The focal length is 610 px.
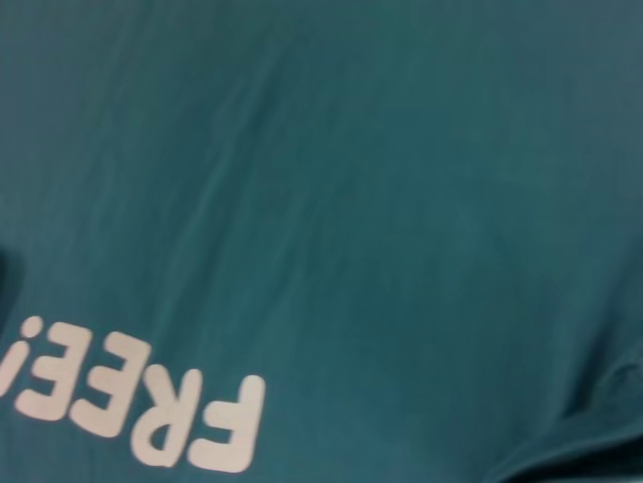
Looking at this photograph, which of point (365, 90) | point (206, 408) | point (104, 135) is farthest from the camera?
point (104, 135)

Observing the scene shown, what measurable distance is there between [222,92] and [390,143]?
12.4 centimetres

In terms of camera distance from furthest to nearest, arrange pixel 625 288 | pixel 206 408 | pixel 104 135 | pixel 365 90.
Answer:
pixel 104 135 → pixel 365 90 → pixel 206 408 → pixel 625 288

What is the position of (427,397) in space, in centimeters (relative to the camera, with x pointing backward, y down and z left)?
(-28.2, 7.1, -4.6)

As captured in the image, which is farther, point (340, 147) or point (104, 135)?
point (104, 135)

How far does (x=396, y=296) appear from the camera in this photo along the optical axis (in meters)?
0.306

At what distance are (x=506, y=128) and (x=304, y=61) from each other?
0.136 metres

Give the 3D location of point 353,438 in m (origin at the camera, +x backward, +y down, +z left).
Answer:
(-0.286, 0.091, -0.012)

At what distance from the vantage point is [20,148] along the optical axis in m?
0.432

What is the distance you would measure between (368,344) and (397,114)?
5.30 inches

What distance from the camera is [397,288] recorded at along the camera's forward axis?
1.009 feet

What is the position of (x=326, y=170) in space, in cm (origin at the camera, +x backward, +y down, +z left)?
(-34.9, -4.2, 0.1)

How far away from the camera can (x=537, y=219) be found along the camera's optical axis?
0.983 feet

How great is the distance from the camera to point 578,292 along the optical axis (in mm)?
280

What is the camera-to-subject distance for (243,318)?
328 mm

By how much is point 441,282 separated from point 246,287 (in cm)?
10.7

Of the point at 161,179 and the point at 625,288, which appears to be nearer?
the point at 625,288

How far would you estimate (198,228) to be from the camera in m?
0.360

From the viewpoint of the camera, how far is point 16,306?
37.9cm

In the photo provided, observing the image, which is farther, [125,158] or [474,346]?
[125,158]

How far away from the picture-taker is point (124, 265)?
1.205ft

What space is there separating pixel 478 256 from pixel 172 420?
0.586 feet

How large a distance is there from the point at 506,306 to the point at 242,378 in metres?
0.137
